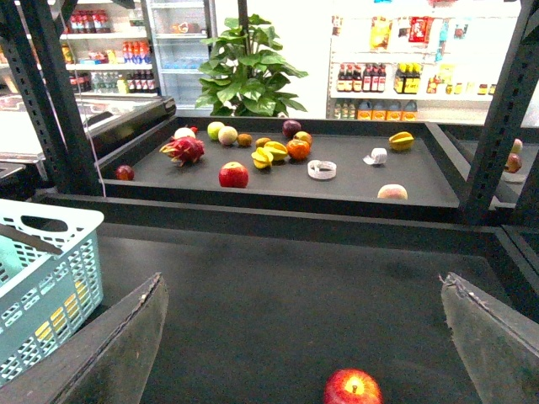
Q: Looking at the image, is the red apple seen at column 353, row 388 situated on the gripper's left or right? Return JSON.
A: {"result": "right"}
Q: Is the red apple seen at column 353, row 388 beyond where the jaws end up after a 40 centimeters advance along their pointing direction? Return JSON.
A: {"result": false}
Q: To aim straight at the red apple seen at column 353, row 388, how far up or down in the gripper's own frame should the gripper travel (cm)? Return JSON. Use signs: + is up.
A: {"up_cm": -37.4}
